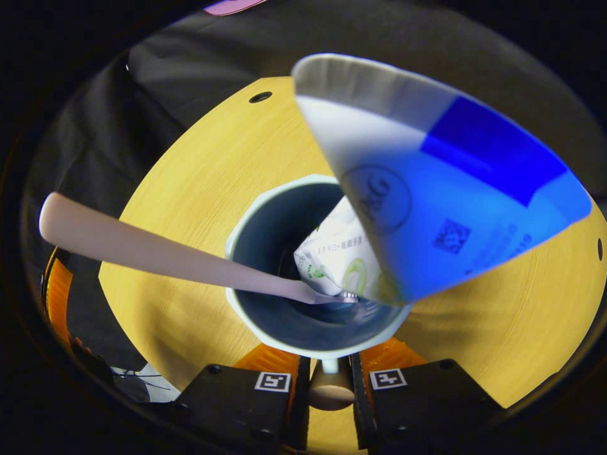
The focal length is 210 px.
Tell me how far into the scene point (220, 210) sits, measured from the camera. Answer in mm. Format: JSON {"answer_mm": 245}
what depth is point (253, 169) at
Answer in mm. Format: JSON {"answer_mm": 256}
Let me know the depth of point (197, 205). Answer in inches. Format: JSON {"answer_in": 10.1}
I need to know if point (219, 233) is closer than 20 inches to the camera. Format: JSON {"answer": true}
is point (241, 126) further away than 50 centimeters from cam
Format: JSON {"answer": false}
